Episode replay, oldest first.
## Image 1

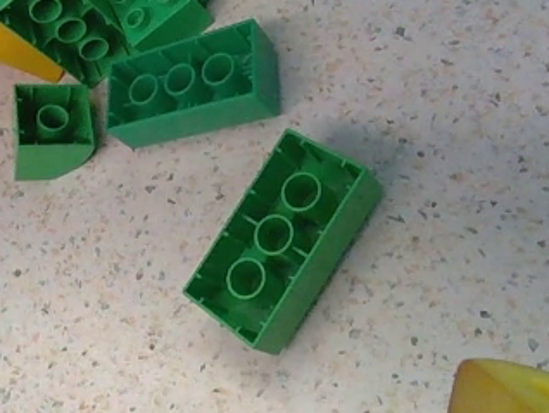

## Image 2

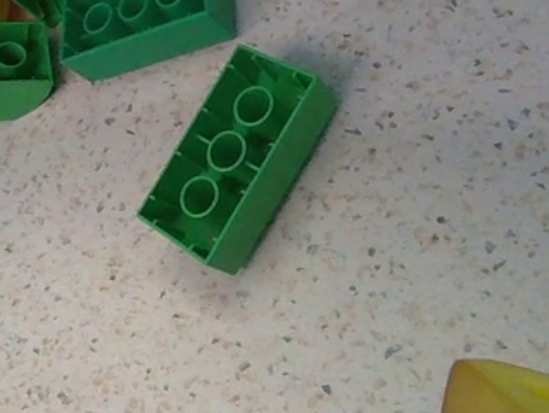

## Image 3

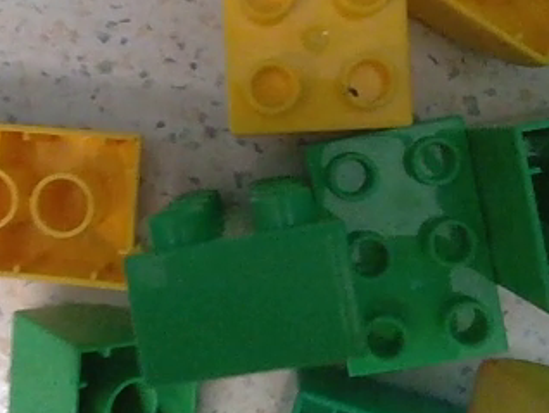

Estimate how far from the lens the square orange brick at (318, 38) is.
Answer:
The camera is separated from the square orange brick at (318, 38) by 0.115 meters.
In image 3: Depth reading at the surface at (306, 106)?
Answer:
The photo places the surface at (306, 106) at a depth of 0.118 meters.
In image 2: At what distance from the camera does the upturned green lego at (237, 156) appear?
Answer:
Along the camera's viewing axis, the upturned green lego at (237, 156) is 0.214 meters out.
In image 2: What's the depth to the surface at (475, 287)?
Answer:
The z-distance from the camera to the surface at (475, 287) is 0.189 meters.
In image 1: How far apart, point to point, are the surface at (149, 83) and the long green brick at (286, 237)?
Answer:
The straight-line distance between the surface at (149, 83) and the long green brick at (286, 237) is 0.083 meters.
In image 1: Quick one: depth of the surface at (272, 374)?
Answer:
The photo places the surface at (272, 374) at a depth of 0.225 meters.
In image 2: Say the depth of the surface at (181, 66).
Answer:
As far as I can tell, the surface at (181, 66) is 0.248 meters from the camera.
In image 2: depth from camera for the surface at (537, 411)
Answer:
As far as I can tell, the surface at (537, 411) is 0.080 meters from the camera.
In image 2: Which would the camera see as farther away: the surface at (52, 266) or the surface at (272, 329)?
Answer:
Of the surface at (52, 266) and the surface at (272, 329), the camera is farther from the surface at (52, 266).
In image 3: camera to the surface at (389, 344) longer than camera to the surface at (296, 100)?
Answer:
Yes
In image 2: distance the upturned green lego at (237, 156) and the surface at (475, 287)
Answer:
As the crow flies, the upturned green lego at (237, 156) to the surface at (475, 287) is 0.078 meters.
